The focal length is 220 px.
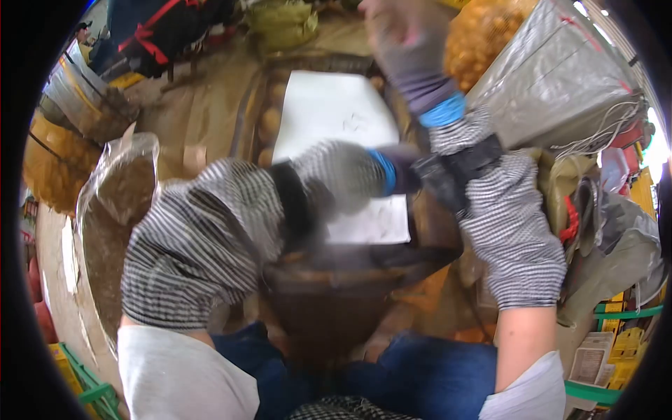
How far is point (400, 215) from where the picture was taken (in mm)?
433

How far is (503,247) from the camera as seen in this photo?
0.587 feet

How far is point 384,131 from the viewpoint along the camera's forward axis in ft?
1.64

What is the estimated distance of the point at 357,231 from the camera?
0.41 metres

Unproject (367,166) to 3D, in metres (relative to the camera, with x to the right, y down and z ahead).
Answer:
(0.017, -0.039, 0.191)

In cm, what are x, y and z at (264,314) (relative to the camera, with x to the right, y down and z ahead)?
(-22.3, 27.9, 49.3)

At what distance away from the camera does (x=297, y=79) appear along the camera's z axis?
481 millimetres

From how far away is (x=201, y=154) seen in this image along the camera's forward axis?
38.3 centimetres

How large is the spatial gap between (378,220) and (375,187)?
9.35 inches

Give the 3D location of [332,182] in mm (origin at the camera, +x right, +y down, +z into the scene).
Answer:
(-14, -23, 179)

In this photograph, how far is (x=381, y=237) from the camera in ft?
1.35

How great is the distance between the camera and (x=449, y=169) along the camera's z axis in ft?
0.65

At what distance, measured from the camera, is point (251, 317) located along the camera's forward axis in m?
0.49
